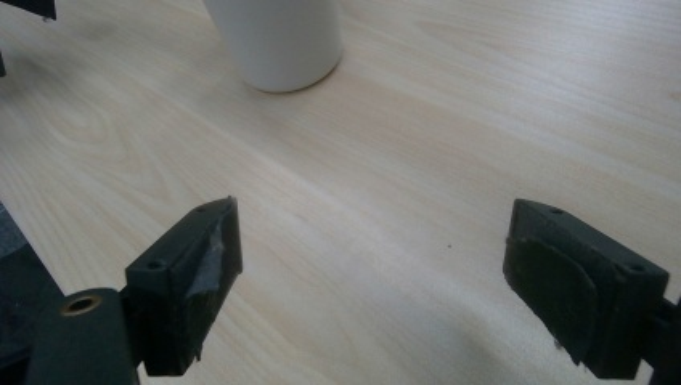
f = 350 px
Measured from the camera, pixel (521, 214) is 9.1 cm away.
Measured in 3D, the distance from pixel (521, 214) to pixel (98, 87) is 29.3 cm.
Pixel (342, 328) has a depth from the camera of 13.7 cm.
Between pixel (373, 249) and pixel (203, 297), the one lying at greater depth is pixel (373, 249).
